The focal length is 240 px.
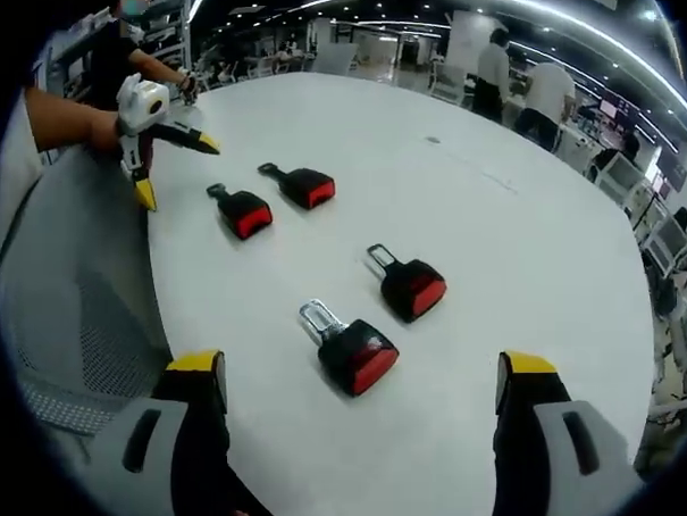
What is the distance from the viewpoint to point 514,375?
0.07m

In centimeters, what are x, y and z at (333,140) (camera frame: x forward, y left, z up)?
(46.2, 2.3, 24.6)

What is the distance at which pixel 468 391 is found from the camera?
0.579 feet

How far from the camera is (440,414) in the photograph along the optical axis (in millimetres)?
163

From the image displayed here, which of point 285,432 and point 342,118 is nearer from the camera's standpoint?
point 285,432

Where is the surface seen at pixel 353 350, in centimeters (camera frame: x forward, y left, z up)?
(17.2, -0.7, -7.0)

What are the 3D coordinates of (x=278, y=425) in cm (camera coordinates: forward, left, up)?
(14.8, 5.1, -12.9)

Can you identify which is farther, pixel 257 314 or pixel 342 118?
pixel 342 118

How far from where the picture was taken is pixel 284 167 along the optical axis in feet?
1.25

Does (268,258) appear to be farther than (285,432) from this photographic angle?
Yes

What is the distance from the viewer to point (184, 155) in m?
0.39

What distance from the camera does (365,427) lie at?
0.15 m

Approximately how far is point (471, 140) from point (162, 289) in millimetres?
867

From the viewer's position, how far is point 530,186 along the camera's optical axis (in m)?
0.53

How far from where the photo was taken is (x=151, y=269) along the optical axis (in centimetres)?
21.9

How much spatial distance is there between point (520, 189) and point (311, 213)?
0.56 metres

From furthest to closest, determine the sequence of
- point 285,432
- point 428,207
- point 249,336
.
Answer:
point 428,207, point 249,336, point 285,432

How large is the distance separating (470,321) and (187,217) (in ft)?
1.24

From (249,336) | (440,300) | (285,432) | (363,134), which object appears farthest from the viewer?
(363,134)

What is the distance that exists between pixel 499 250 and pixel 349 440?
0.32m

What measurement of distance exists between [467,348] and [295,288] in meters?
0.18

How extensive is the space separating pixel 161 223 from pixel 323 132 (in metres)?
0.38

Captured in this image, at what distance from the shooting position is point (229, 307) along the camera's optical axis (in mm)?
209
